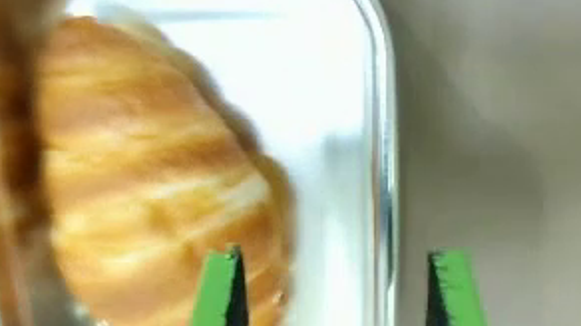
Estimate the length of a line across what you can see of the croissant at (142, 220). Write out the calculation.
Actual size ≈ 7.1 cm
Opposite edges: (51, 229), (279, 209)
Size in the image = √((279 - 51)² + (229 - 209)²) = 229 px
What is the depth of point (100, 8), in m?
0.226
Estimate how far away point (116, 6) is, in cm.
22.6
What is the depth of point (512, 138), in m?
0.207
